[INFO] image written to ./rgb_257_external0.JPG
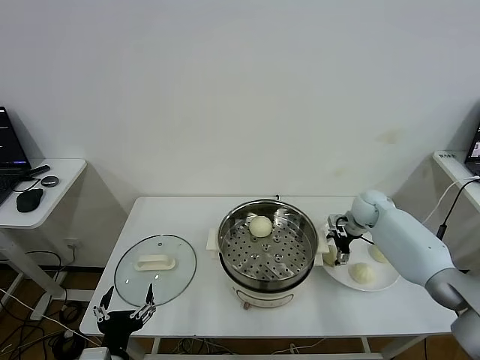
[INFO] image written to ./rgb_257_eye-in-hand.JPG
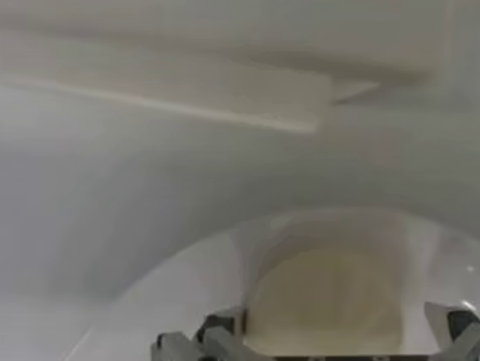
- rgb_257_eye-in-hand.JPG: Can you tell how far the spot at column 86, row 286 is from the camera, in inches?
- About 9.4 inches from the camera.
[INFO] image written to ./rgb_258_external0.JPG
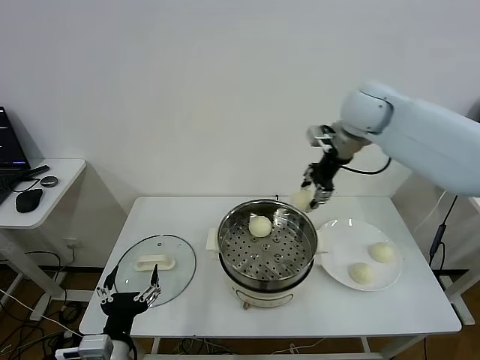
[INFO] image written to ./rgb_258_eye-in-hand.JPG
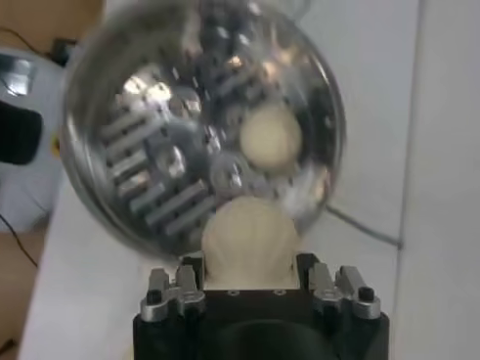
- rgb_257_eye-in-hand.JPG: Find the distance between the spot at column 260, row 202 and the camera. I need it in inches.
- I'd say 9.4 inches.
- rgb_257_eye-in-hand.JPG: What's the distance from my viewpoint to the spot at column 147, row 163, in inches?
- 9.6 inches from the camera.
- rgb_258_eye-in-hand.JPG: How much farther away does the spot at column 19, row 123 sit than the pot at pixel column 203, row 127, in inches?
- Roughly 21.0 inches.
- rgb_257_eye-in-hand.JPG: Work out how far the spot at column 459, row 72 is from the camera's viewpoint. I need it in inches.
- The camera is 9.6 inches from the spot at column 459, row 72.
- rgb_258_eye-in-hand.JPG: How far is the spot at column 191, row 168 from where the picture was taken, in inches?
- Maybe 15.5 inches.
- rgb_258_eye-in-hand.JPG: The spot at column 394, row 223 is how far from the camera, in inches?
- The depth is 23.1 inches.
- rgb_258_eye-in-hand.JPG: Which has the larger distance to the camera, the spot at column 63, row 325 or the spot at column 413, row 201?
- The spot at column 413, row 201, it's more distant.
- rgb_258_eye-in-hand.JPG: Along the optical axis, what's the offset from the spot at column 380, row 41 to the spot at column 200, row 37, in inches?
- Looks like -9.2 inches.
